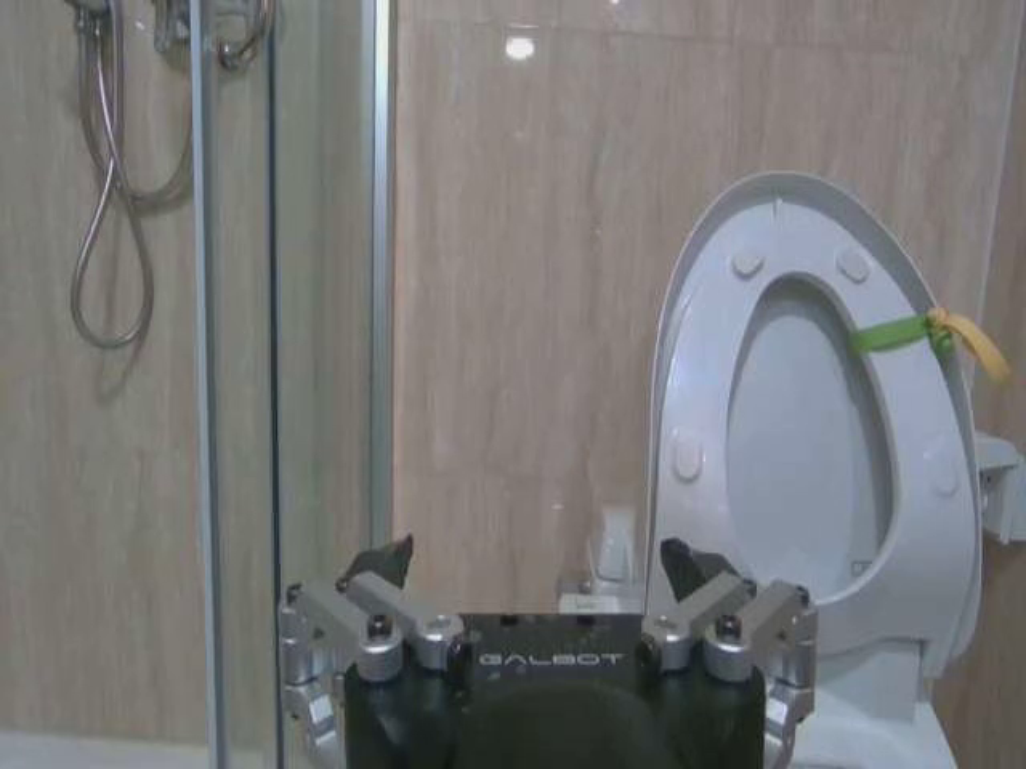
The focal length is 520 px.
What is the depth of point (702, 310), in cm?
65.4
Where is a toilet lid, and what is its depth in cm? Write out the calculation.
Pixel: (810, 460)
Edges: (653, 423), (970, 423)
Apparent size = 970 − 653 = 317 px
Real size ≈ 37.7 cm
Depth = focal length × real size ÷ apparent size = 520 × 37.7 ÷ 317 = 61.8 cm
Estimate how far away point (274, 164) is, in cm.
61.6
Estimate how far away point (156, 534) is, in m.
0.992
